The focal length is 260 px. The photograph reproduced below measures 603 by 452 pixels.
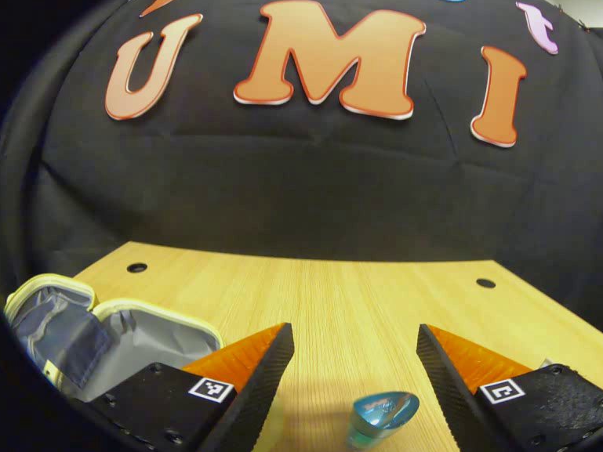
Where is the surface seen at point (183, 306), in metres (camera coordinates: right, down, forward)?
(-0.222, 0.162, 0.399)

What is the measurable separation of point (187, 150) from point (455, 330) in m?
0.68

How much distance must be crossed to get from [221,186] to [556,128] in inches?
37.51

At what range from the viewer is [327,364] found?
286 millimetres

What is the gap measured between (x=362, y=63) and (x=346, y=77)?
0.05 m

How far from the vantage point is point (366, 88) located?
0.43m

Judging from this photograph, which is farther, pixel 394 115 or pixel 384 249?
pixel 384 249

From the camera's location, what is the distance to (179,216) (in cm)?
59.6

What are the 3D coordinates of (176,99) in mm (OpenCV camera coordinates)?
(-320, -329, 473)

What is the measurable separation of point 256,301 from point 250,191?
0.27 metres

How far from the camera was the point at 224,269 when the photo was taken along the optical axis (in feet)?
1.80

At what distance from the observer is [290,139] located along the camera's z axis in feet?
1.64

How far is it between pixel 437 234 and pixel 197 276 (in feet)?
1.92

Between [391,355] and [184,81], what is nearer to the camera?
[391,355]

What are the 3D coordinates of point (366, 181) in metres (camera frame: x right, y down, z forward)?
(0.141, -0.113, 0.531)

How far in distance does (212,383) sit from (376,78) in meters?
0.57

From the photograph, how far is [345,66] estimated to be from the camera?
1.355ft

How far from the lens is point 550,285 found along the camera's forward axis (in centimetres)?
57.7

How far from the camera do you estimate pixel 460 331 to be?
0.32 metres

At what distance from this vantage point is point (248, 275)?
0.53 m
